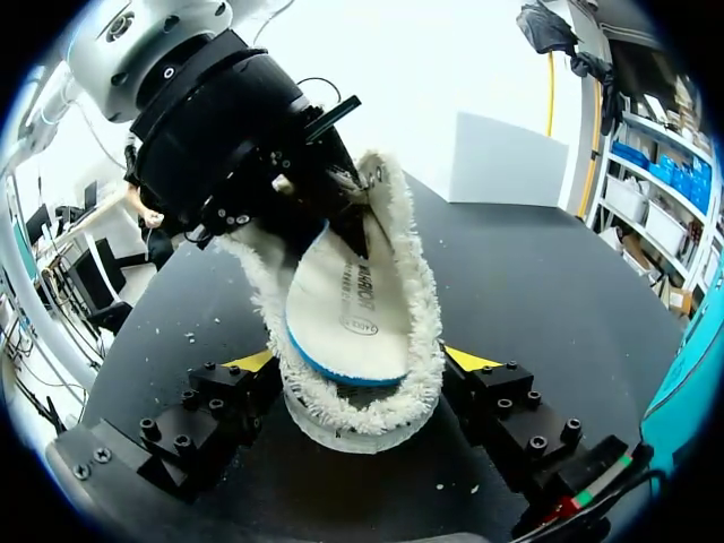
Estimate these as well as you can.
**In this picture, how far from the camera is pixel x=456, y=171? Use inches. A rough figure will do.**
Depth: 12in.

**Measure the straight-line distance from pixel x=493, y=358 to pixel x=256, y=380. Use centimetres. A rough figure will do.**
Around 13cm.

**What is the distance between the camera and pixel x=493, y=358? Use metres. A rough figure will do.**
Maybe 0.12m.

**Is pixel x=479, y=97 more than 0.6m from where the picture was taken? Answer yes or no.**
yes

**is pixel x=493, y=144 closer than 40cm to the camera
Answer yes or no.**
yes

